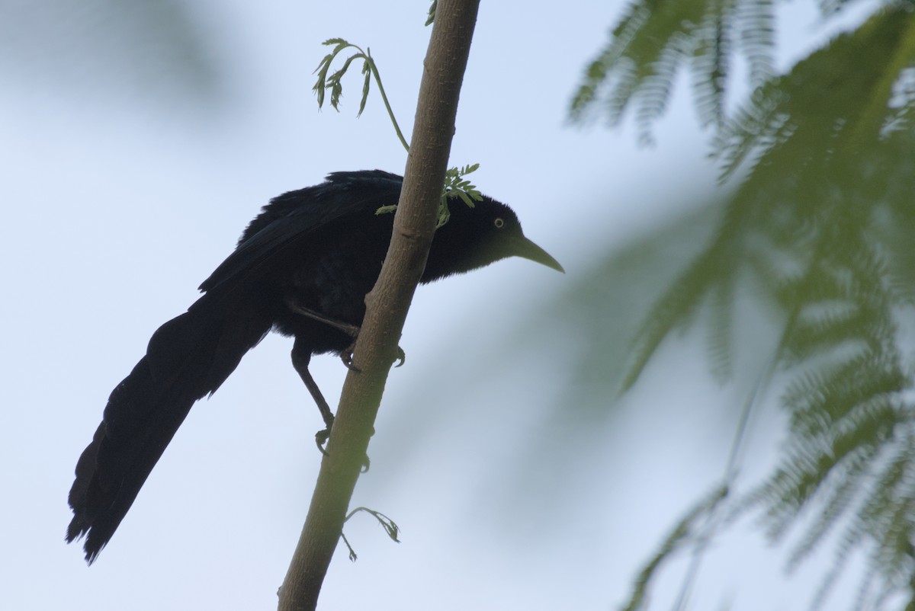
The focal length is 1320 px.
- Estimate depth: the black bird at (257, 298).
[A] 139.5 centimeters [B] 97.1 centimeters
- [B]
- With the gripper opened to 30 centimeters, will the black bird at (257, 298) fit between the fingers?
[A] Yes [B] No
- [A]
